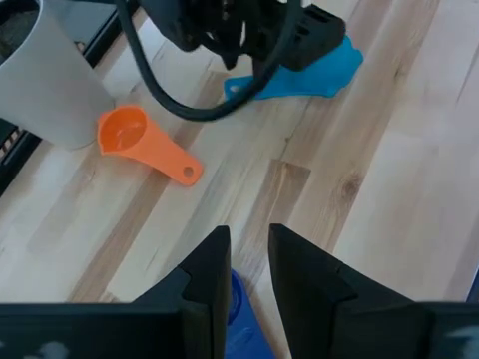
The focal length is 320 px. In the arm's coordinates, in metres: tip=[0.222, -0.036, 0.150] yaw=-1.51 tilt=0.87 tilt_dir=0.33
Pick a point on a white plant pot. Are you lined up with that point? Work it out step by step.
White plant pot: at (15, 74)
Going straight down, the gripper lands at: (297, 301)
Error right in the picture: about -0.225 m
Error up in the picture: about 0.194 m
Picture right, in the arm's axes = (cos(yaw), sin(yaw)) = (cos(-1.51), sin(-1.51)) = (0.061, -0.998)
Picture up, in the arm's axes = (-sin(yaw), cos(yaw)) = (0.998, 0.061)
Move = error right * picture right + error up * picture up = -0.225 * (0.061, -0.998) + 0.194 * (0.998, 0.061) = (0.180, 0.236) m
Goal = tip + move = (0.222, -0.036) + (0.180, 0.236) = (0.402, 0.200) m
Distance to move = sqrt(0.180^2 + 0.236^2) = 0.297 m
Lined up (within 0.02 m)? 0.297 >= 0.02, so no
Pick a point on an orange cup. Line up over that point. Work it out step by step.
Orange cup: at (141, 140)
Going straight down, the gripper lands at: (297, 301)
Error right in the picture: about -0.141 m
Error up in the picture: about 0.164 m
Picture right, in the arm's axes = (cos(yaw), sin(yaw)) = (cos(-1.51), sin(-1.51)) = (0.061, -0.998)
Picture up, in the arm's axes = (-sin(yaw), cos(yaw)) = (0.998, 0.061)
Move = error right * picture right + error up * picture up = -0.141 * (0.061, -0.998) + 0.164 * (0.998, 0.061) = (0.155, 0.151) m
Goal = tip + move = (0.222, -0.036) + (0.155, 0.151) = (0.377, 0.115) m
Distance to move = sqrt(0.155^2 + 0.151^2) = 0.216 m
Lined up to begin with (within 0.02 m)? 0.216 >= 0.02, so no
